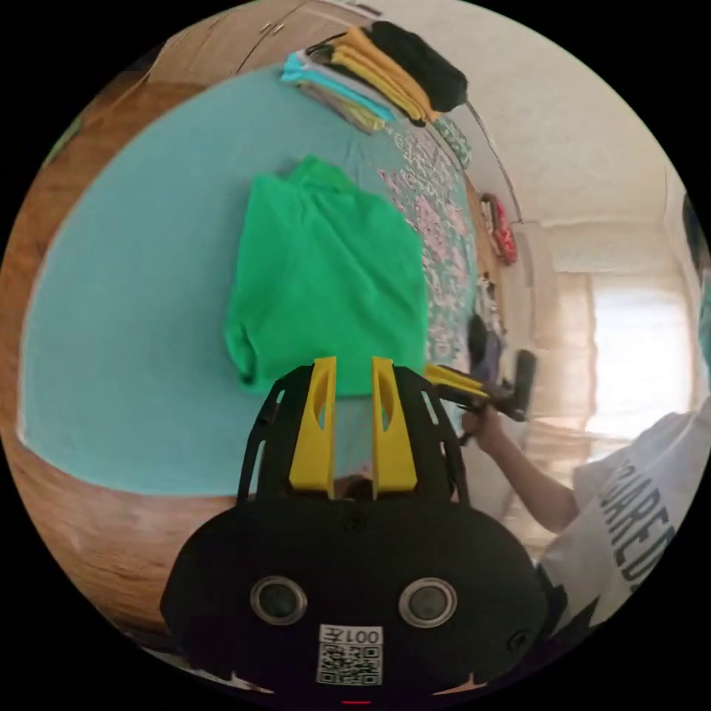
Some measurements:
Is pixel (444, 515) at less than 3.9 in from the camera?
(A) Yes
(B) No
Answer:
A
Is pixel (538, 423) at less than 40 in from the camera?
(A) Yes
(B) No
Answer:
B
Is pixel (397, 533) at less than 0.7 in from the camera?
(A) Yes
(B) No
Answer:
B
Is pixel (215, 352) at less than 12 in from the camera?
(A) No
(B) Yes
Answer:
B
